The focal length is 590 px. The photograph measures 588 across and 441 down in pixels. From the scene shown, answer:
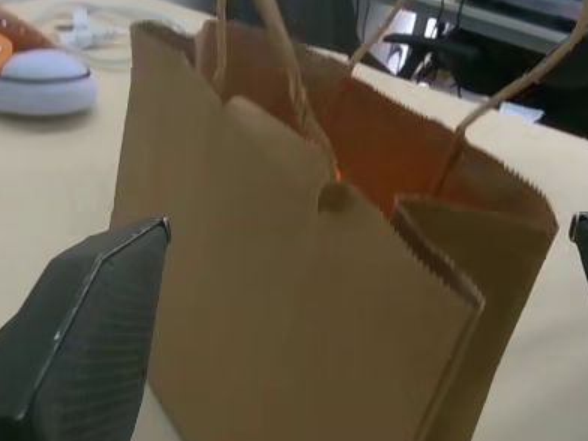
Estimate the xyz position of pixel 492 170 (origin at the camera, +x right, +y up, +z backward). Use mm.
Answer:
(67, 17, -197)

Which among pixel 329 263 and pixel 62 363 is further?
pixel 329 263

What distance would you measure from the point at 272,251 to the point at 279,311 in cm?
2.0

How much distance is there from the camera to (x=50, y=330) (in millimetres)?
64

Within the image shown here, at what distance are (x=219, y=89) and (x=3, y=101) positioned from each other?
33.1 cm

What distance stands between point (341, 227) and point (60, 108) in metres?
0.393

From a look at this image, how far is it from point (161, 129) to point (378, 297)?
0.405 feet

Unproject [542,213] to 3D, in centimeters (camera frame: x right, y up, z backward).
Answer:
(7.6, 0.2, -18.0)

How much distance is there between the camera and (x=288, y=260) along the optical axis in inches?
7.33

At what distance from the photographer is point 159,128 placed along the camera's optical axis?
0.239 meters

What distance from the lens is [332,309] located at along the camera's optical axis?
0.572 ft

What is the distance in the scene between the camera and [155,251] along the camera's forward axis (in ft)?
0.309

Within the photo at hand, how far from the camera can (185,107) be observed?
221 mm

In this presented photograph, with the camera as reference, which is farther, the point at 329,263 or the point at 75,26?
the point at 75,26

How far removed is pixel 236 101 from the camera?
200 millimetres

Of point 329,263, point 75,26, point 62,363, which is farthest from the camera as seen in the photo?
point 75,26

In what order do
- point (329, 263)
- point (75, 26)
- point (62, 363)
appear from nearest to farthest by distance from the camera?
point (62, 363) → point (329, 263) → point (75, 26)

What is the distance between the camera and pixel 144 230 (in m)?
0.092

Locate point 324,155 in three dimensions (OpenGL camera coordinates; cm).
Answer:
(0.9, 1.9, -16.9)

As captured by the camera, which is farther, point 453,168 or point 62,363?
point 453,168

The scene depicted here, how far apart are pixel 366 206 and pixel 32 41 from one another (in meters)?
0.473

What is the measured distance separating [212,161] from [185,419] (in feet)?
0.380

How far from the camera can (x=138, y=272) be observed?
85 mm
